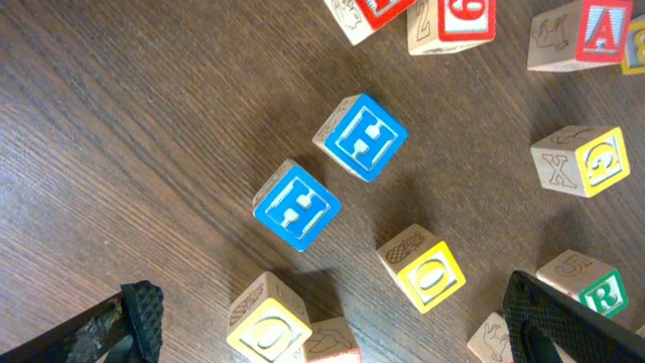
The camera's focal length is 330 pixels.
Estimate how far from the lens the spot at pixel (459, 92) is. approximately 187 mm
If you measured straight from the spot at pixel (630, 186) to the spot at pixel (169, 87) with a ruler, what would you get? approximately 300 mm
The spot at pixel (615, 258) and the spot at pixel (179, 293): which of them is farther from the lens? the spot at pixel (615, 258)
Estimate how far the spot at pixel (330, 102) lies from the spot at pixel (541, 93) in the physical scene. approximately 133 mm
